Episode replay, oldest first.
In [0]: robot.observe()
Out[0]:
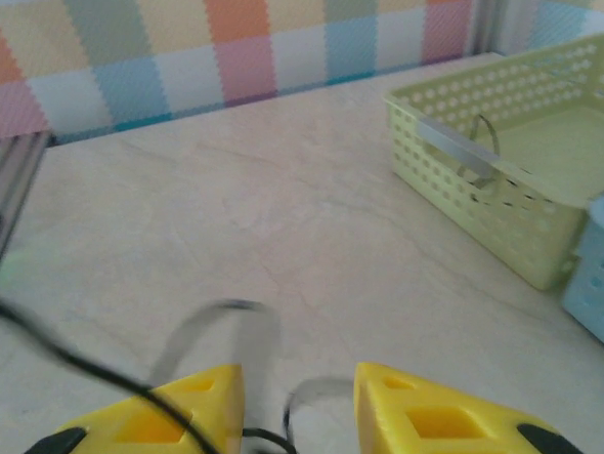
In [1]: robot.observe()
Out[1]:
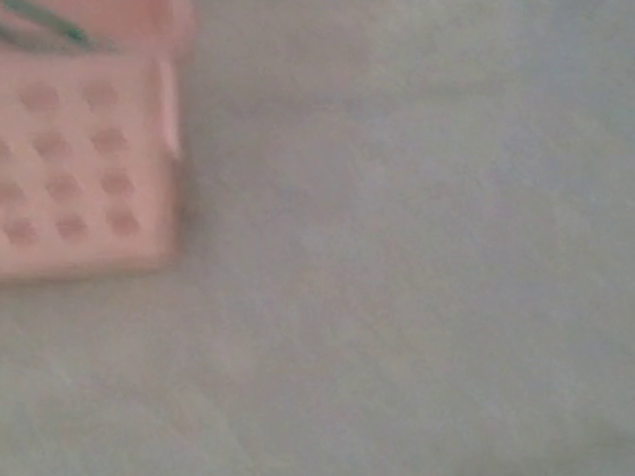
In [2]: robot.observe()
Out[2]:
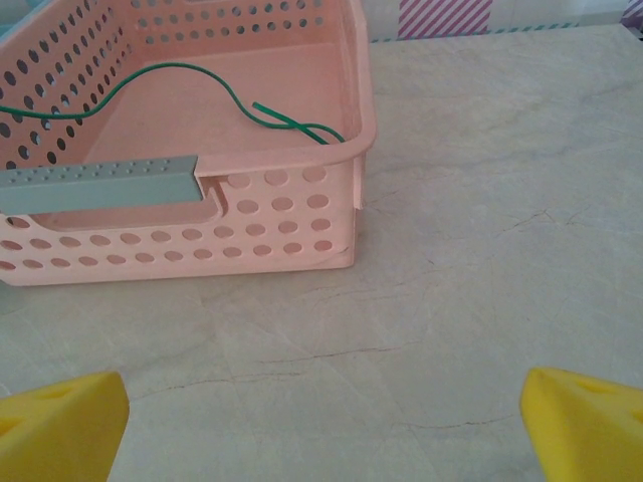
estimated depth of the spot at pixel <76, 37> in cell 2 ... 29.3 centimetres
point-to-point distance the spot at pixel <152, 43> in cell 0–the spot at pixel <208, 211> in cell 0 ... 31.7 centimetres
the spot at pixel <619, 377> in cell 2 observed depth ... 15.9 centimetres
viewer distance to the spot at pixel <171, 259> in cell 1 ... 24.2 centimetres
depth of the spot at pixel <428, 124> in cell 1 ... 30.4 centimetres
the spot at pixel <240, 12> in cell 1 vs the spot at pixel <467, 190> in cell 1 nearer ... The spot at pixel <467, 190> in cell 1
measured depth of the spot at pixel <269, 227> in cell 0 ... 36.6 centimetres
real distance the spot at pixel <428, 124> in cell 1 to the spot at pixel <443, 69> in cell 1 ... 4.1 centimetres
